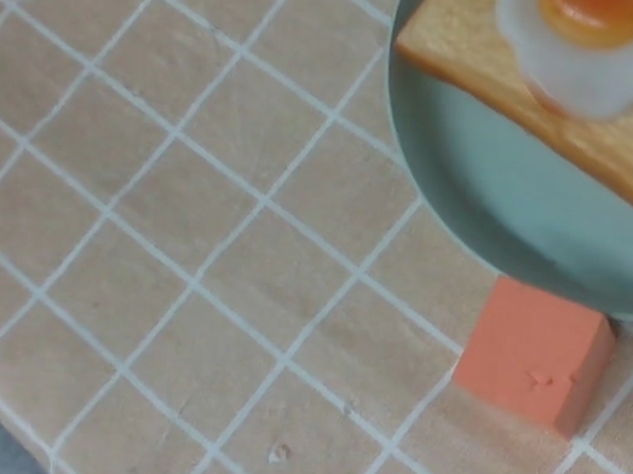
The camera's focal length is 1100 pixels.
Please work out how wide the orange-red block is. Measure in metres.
About 0.040 meters

